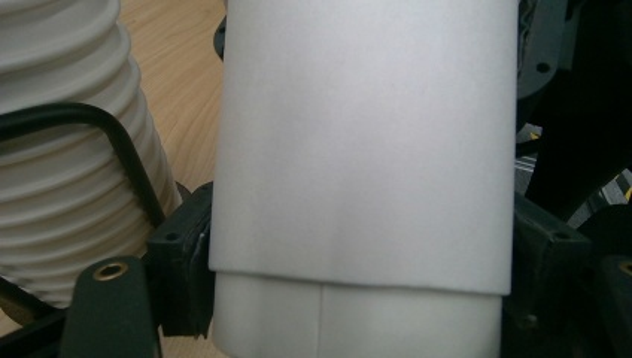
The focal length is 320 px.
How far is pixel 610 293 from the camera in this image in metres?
0.057

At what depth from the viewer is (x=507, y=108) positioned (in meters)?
0.064

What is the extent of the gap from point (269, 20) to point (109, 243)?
12.3 cm

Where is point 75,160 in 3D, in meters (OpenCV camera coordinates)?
(-0.080, -0.006, 0.107)

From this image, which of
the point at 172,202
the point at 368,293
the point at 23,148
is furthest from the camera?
the point at 172,202

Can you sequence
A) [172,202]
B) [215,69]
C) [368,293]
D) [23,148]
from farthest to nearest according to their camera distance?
[215,69], [172,202], [23,148], [368,293]

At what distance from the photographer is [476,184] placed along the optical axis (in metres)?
0.060

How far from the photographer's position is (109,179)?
121 millimetres

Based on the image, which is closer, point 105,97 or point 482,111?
point 482,111

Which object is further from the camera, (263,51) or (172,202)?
(172,202)

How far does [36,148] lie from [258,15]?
0.271 feet

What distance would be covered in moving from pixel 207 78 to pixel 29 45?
0.259m

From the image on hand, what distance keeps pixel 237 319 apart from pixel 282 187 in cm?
2.9

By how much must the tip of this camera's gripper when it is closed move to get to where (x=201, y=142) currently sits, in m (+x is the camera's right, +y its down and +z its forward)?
(-0.104, -0.036, 0.154)

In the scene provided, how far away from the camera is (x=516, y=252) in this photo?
0.072m

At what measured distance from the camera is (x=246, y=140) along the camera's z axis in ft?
0.211

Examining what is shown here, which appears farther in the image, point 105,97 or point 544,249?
point 105,97

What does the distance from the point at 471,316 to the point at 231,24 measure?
0.077m

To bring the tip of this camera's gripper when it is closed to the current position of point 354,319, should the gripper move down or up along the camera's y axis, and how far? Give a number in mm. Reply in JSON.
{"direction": "down", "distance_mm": 19}

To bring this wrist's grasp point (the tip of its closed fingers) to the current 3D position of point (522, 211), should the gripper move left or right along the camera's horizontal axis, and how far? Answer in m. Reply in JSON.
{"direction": "right", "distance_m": 0.038}

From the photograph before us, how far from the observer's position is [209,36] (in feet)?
1.279

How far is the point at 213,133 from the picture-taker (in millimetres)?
276

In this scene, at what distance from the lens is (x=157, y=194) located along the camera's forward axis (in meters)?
0.150

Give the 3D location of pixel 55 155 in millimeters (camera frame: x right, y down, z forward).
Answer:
(-82, -7, 102)

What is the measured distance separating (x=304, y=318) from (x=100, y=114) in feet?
0.293

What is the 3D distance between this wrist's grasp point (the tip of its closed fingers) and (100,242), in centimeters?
10.3

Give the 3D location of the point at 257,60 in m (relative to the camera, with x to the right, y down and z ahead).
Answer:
(-0.011, -0.023, 0.063)
